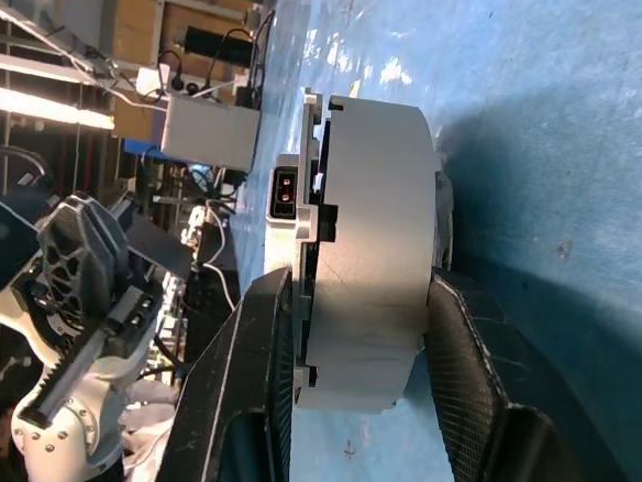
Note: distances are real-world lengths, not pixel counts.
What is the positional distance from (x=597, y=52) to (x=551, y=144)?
20 mm

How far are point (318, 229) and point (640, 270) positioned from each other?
5.9 cm

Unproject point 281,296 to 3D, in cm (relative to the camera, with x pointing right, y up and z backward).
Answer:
(-0.8, -1.1, -8.5)

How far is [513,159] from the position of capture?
0.367 feet

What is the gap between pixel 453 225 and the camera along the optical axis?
13.3 cm

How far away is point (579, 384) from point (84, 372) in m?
0.197

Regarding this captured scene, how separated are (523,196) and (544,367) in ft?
0.176

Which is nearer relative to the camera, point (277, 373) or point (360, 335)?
point (277, 373)

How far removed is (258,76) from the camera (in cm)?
89.2

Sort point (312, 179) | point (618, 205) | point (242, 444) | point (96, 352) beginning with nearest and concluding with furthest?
1. point (242, 444)
2. point (618, 205)
3. point (312, 179)
4. point (96, 352)

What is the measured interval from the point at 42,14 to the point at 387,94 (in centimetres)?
75.6

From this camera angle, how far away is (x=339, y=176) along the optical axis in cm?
9.5

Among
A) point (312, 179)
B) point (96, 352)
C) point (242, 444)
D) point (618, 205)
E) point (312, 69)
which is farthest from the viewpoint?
point (312, 69)

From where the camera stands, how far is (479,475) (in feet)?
0.216

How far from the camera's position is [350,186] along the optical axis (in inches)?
3.71

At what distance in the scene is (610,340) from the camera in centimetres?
8.0

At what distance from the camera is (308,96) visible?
0.368ft

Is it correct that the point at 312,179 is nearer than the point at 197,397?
No

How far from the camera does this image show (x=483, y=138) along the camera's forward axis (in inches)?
4.96

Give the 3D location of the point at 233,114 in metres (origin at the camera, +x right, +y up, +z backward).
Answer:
(-0.158, 0.228, -0.782)

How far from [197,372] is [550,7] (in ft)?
0.382

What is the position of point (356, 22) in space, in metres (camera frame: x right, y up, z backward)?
(0.023, 0.141, -0.279)

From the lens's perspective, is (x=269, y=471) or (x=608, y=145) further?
(x=608, y=145)
